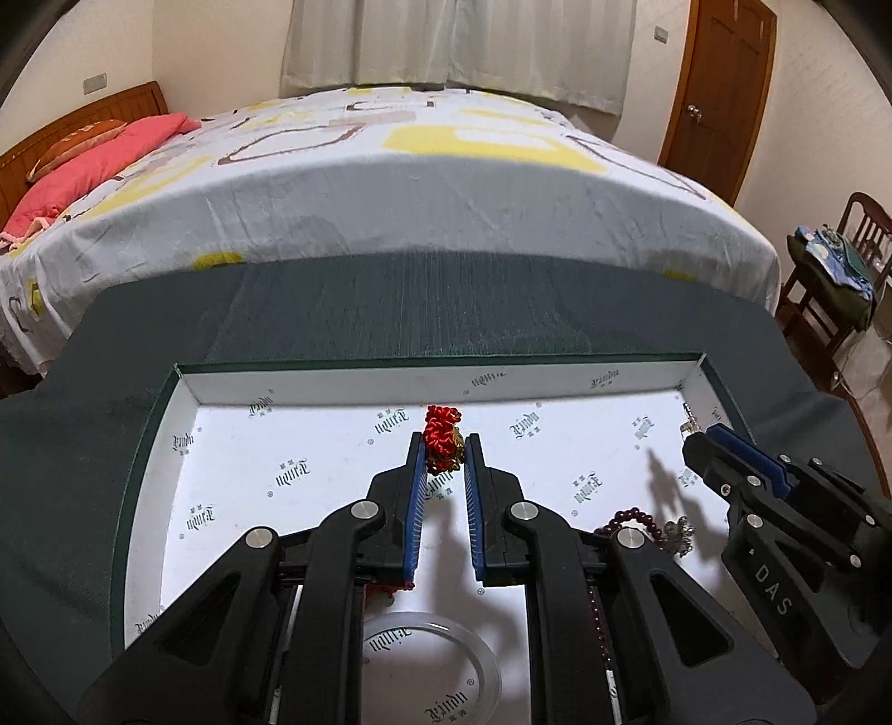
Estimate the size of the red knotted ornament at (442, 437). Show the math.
Actual size ~ 2.4 cm
Edge pixels: (441, 406), (445, 473)
Apparent size = sqrt((445 - 441)**2 + (473 - 406)**2) = 67 px
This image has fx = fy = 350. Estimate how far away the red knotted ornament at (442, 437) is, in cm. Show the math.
Depth = focal length * actual size / apparent size = 350 * 2.4 / 67 = 12.5 cm
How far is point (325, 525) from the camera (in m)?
0.070
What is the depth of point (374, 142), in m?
0.343
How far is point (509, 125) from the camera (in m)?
0.491
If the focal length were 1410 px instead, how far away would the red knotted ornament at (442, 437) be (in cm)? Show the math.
Depth = focal length * actual size / apparent size = 1410 * 2.4 / 67 = 50.5 cm
